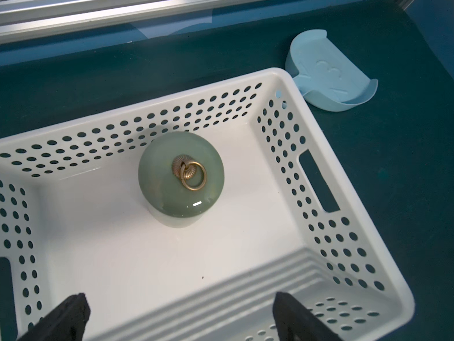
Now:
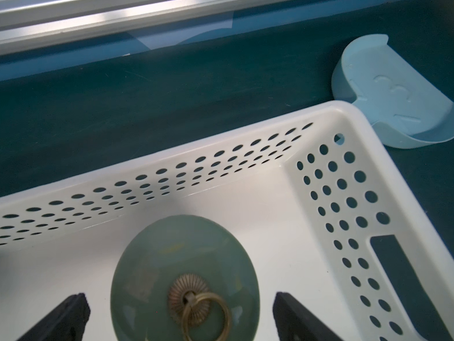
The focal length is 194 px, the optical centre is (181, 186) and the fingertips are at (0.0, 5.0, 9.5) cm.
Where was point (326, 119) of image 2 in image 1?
[269, 81]
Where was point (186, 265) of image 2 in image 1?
[181, 151]
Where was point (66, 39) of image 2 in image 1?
[82, 27]
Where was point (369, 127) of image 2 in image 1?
[294, 85]
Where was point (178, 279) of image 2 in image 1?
[176, 157]
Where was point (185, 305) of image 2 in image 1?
[181, 168]
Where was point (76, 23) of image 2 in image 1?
[91, 16]
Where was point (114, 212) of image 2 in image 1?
[129, 151]
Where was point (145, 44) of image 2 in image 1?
[144, 34]
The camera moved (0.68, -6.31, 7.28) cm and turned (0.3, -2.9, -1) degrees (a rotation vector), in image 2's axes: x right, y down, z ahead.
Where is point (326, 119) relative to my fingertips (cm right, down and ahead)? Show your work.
In image 1: (269, 81)
Lens distortion: small
Corrected for the turn = (269, 81) rotated by (-0.3, 2.9, 1) degrees = (283, 81)
Parallax in x = 283 − 326 = -43 px
Pixels from centre = 283 − 181 = 102 px
Depth = (focal length × move right − pixels from centre × move ahead) / parallax = (194 × 0.68 − 102 × 7.28) / (-43) = (131.92 − 742.56) / (-43) = -610.64 / (-43) = 14.2 cm
Right of the camera ≈ 10.7 cm
Down from the camera ≈ -4.6 cm
Offset = (right, down, depth) − fingertips = (10.7, -4.6, 14.2) − (0.0, 5.0, 9.5) = (10.7, -9.6, 4.7) cm
Is that point where the fingertips would close? no
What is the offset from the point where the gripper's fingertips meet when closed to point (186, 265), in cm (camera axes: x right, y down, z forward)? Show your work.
In image 1: (181, 151)
Lens distortion: small, but non-square pixels can throw off triangulation
Estimated depth ≈ 9.6 cm
Right of the camera ≈ 0.3 cm
Down from the camera ≈ 3.6 cm
Offset = (right, down, depth) − fingertips = (0.3, 3.6, 9.6) − (0.0, 5.0, 9.5) = (0.3, -1.4, 0.1) cm
Is that point where the fingertips would close? maybe
